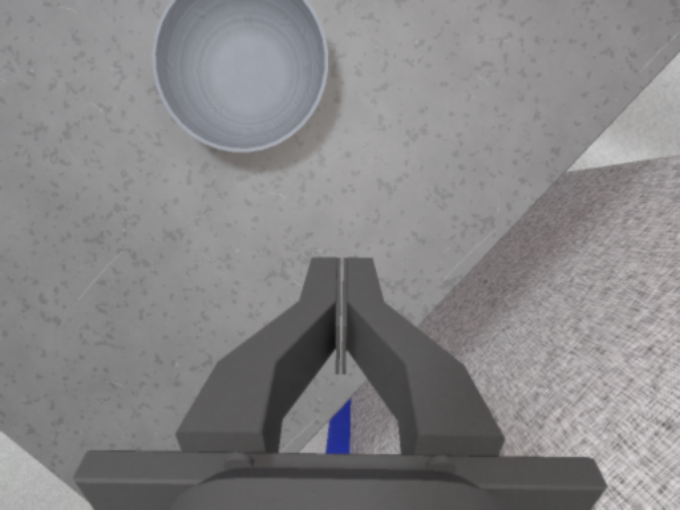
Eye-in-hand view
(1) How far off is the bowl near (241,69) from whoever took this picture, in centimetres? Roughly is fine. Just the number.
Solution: 39
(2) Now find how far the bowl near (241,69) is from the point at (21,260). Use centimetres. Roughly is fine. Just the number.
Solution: 29
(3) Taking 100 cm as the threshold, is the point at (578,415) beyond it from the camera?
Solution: No.
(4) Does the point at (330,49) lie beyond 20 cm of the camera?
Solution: Yes.
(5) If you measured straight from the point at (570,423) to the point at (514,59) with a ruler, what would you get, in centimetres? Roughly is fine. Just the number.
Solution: 41
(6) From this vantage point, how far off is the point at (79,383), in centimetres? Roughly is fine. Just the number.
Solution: 43
